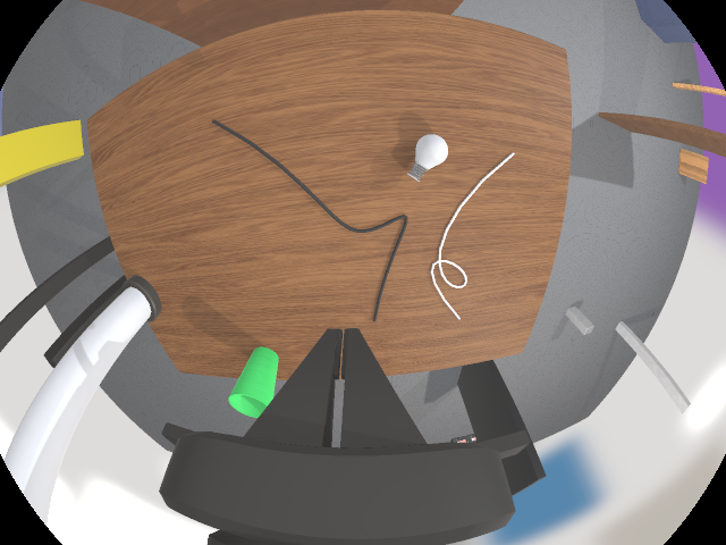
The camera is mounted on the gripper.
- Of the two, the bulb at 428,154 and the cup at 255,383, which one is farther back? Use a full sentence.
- Of the bulb at 428,154 and the cup at 255,383, the more remote from the camera is the cup.
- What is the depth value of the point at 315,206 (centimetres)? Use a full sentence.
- Measured from the camera, the point at 315,206 is 28.4 centimetres away.
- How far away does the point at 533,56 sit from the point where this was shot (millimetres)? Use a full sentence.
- The point at 533,56 appears at a camera distance of 185 millimetres.
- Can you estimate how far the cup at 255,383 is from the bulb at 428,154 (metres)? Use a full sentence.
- Measured in 3D, the distance from the bulb at 428,154 to the cup at 255,383 is 0.365 metres.
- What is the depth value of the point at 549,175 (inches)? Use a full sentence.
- The estimated depth of the point at 549,175 from the camera is 10.4 inches.
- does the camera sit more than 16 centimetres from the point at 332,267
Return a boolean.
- True
